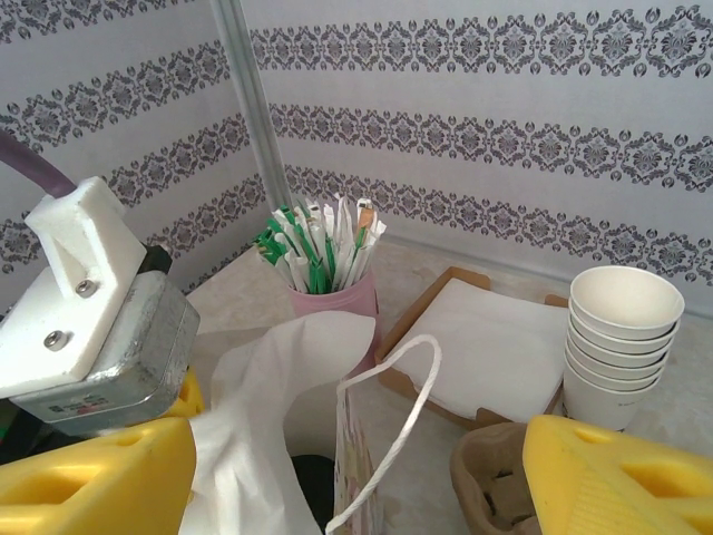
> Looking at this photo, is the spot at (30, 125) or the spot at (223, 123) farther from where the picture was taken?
The spot at (223, 123).
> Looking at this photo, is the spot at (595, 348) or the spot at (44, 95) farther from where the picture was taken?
The spot at (44, 95).
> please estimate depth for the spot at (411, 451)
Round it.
50 cm.
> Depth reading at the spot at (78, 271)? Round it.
14 cm.
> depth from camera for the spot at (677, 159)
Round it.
53 cm.
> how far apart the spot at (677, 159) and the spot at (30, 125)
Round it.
86 cm.
